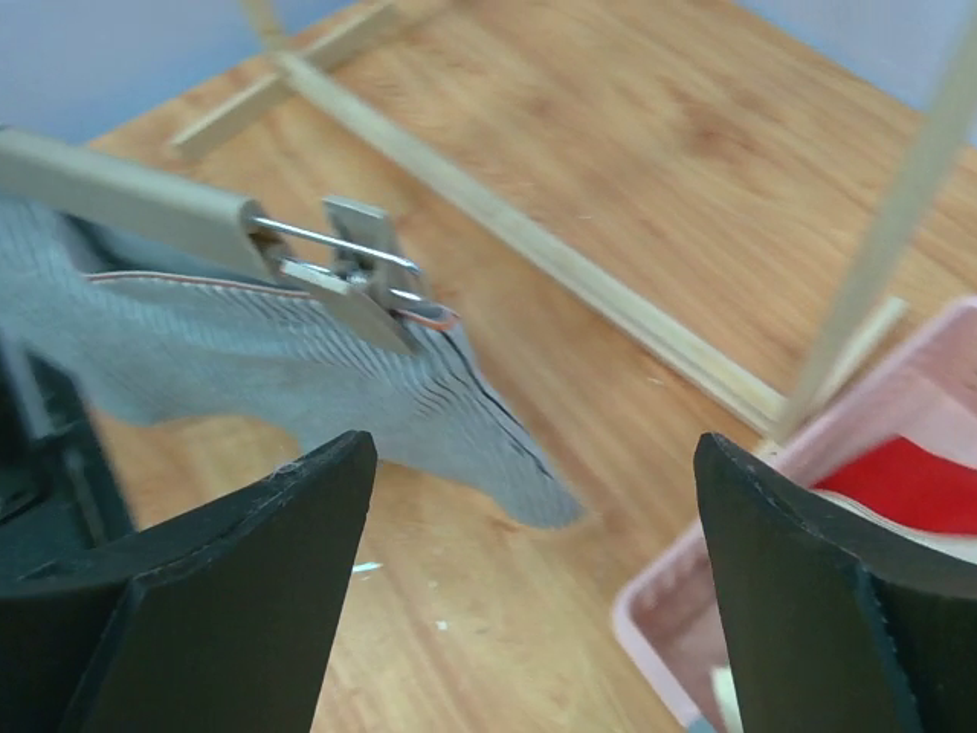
**Question:** Left or right of the claw is the pink basket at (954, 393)? Return JSON.
**Answer:** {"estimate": "right"}

